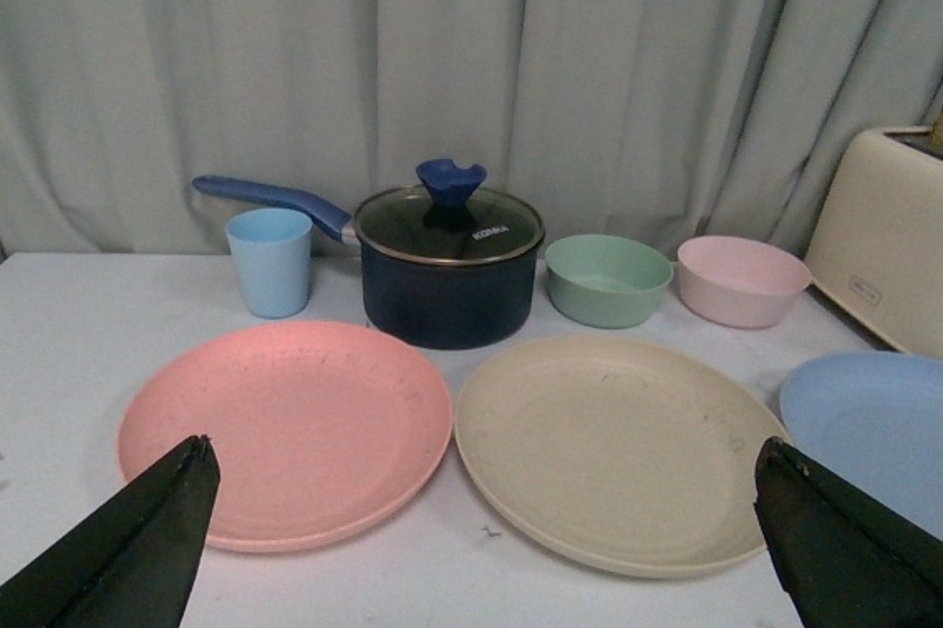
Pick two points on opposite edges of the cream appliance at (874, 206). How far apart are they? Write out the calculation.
Real span ≈ 18.6 cm
Opposite edges: (874, 130), (874, 332)
Span in pixels = 332 - 130 = 202 px
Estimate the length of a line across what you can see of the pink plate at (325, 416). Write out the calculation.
Real span ≈ 21.7 cm
Opposite edges: (118, 436), (449, 436)
Span in pixels = 449 - 118 = 331 px
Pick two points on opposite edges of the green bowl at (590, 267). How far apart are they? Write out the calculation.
Real span ≈ 11.2 cm
Opposite edges: (547, 280), (670, 280)
Span in pixels = 670 - 547 = 123 px
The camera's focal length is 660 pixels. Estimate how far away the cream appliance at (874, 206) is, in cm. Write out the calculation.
Depth = focal length * real span / span in pixels = 660 * 18.6 / 202 = 60.8 cm
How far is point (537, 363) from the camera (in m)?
0.53
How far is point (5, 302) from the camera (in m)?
0.63
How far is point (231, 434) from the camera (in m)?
0.47
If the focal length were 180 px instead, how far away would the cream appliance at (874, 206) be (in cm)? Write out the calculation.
Depth = focal length * real span / span in pixels = 180 * 18.6 / 202 = 16.6 cm
